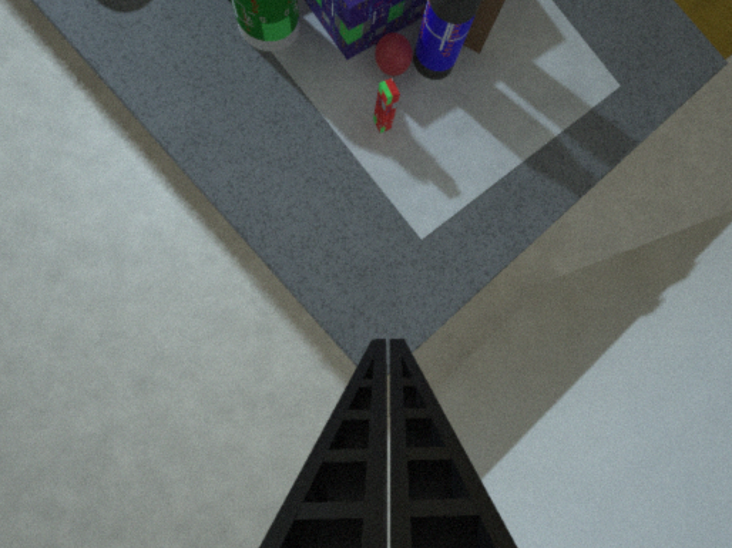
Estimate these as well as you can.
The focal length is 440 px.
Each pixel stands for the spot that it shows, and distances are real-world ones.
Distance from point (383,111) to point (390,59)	6.4 cm
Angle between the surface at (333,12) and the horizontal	90 deg
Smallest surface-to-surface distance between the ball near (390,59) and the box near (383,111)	3.8 cm
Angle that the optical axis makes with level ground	77 deg
